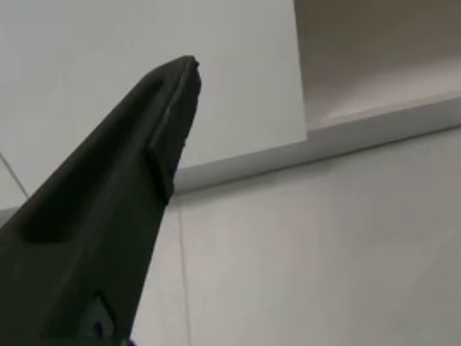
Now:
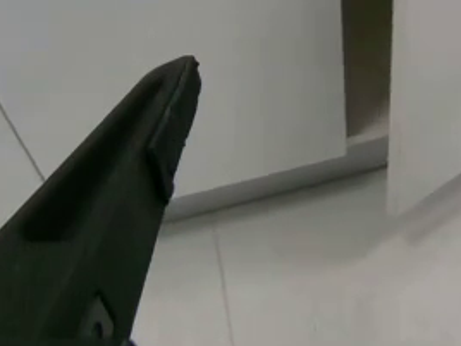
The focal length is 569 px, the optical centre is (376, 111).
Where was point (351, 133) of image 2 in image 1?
[311, 119]
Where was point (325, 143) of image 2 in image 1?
[286, 128]
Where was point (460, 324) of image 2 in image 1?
[413, 307]
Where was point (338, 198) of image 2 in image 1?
[301, 184]
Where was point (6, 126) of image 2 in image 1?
out of view
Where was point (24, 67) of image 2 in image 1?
out of view
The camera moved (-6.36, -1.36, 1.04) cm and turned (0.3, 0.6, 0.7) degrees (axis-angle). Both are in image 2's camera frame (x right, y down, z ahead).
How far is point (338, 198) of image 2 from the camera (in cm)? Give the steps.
In image 1: (301, 184)
Lens distortion: small
Without the rotation = (301, 184) rotated by (-0.3, -0.6, -0.7) degrees = (296, 188)
Parallax in x = 296 − 338 = -42 px
Pixels from centre = 296 − 376 = -80 px
Depth = (focal length × move right − pixels from centre × move ahead) / parallax = (569 × (-6.36) − (-80) × 1.04) / (-42) = (-3618.84 − (-83.2)) / (-42) = -3535.64 / (-42) = 84.2 cm
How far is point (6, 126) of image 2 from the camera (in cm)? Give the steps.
In image 1: out of view, so can't triangulate
Depth ≈ 60.1 cm
